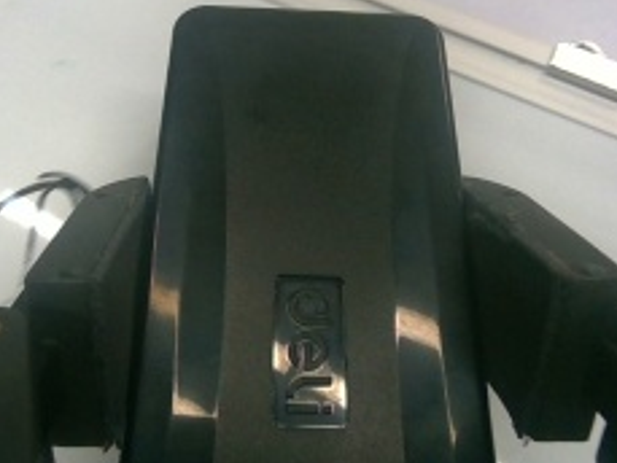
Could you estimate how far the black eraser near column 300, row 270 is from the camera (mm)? ~79 mm
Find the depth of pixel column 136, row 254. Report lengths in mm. ~79 mm
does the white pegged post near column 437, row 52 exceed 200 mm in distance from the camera white pegged post not found
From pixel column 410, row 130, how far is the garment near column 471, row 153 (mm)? garment not visible
